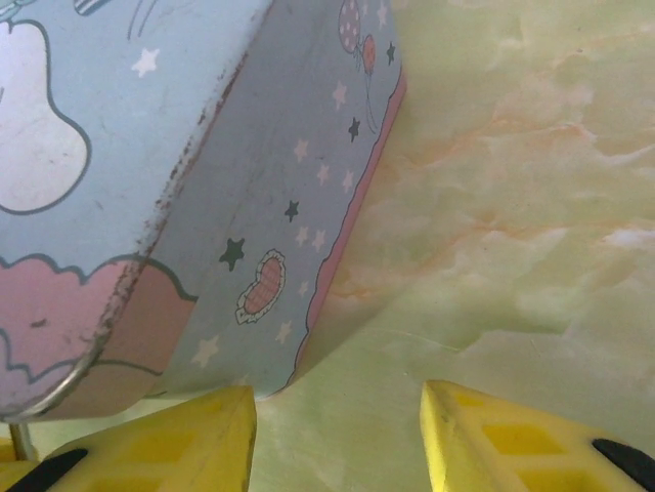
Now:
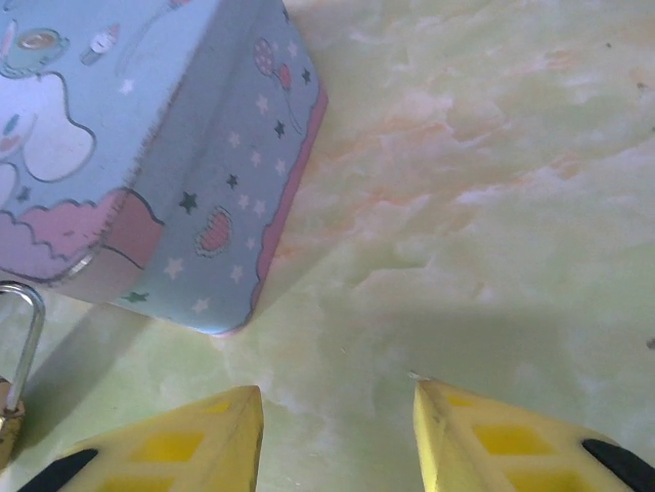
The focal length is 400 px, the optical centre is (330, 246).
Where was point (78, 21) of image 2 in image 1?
out of view
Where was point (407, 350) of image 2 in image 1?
hidden
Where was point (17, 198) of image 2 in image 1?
out of view
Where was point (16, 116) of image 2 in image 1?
out of view
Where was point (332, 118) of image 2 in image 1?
[410, 107]
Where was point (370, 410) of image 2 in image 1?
out of view
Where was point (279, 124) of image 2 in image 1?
[355, 123]
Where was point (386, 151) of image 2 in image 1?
[493, 160]
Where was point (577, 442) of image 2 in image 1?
on the gripper
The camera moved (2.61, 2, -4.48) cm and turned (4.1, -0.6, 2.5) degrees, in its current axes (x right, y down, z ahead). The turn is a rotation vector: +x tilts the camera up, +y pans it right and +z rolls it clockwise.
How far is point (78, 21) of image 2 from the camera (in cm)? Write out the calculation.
In image 1: out of view, so can't triangulate
Estimated depth ≈ 14.1 cm
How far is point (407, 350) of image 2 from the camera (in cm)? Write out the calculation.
In image 1: hidden, so can't triangulate
Estimated depth ≈ 13.1 cm
